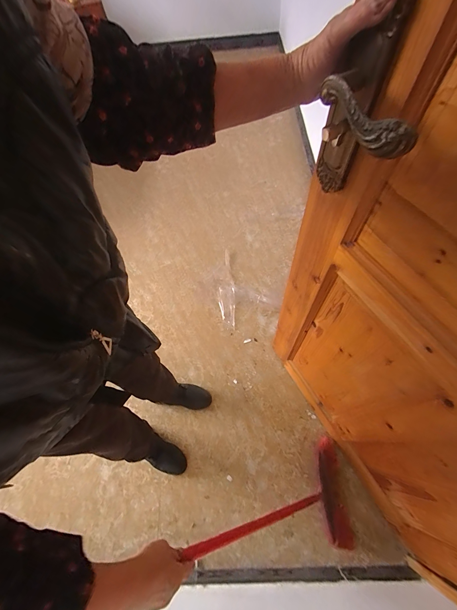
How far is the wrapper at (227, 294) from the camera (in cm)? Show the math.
Opposite edges: (227, 249), (227, 325)
True size: about 37.0 cm
Size in pixels = 325 - 249 = 76 px
Focal length: about 270 px
Depth = focal length * true size / size in pixels = 270 * 37.0 / 76 = 131.4 cm
